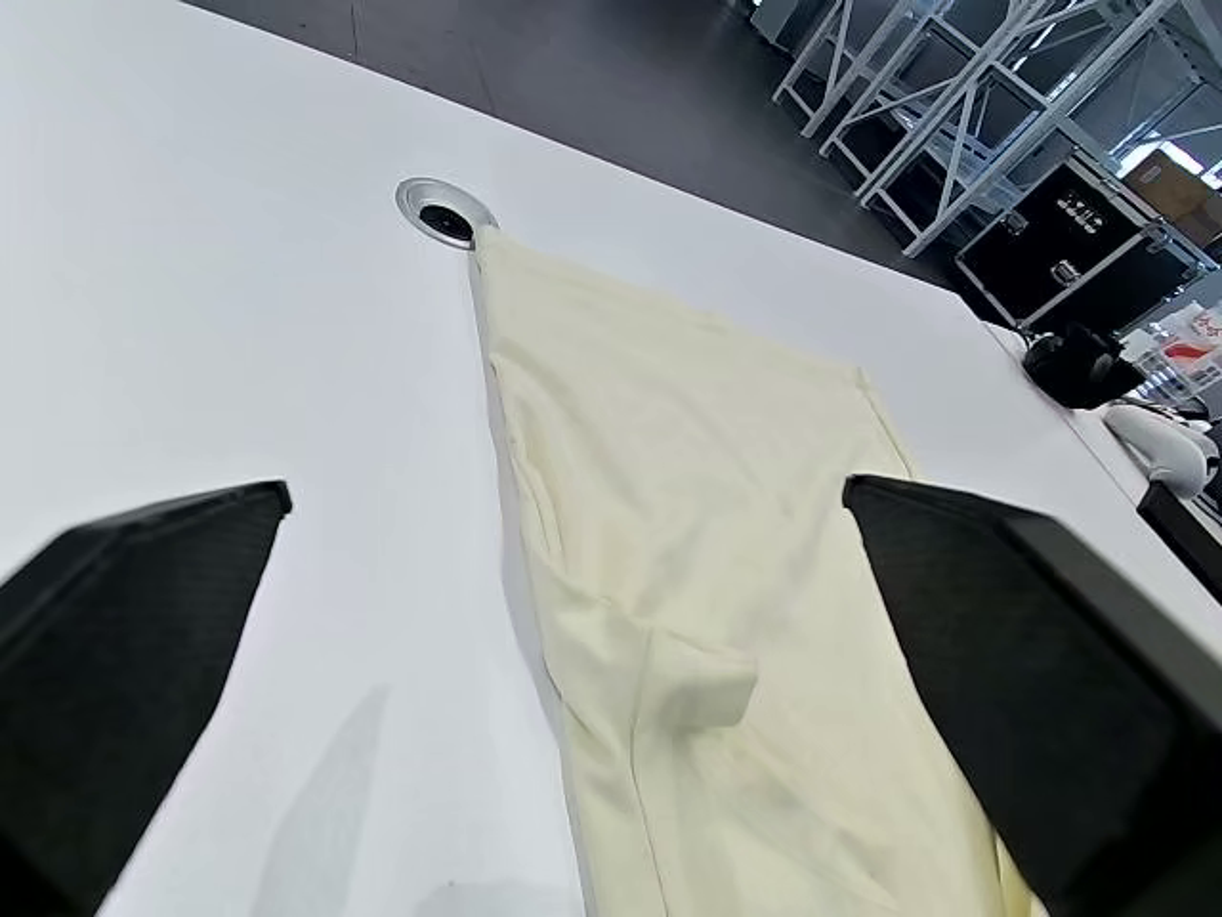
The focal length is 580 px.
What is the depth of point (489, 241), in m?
0.34
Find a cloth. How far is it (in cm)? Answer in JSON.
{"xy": [760, 768], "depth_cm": 21.8}
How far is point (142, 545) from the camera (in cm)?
6.5
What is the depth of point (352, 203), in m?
0.31
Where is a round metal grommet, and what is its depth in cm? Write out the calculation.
Pixel: (440, 209)
Endpoints: (399, 185), (474, 230)
Size in pixels = sqrt((474 - 399)^2 + (230 - 185)^2) = 87 px
Actual size ≈ 4.9 cm
Distance from the camera = focal length * actual size / size in pixels = 580 * 4.9 / 87 = 32.7 cm
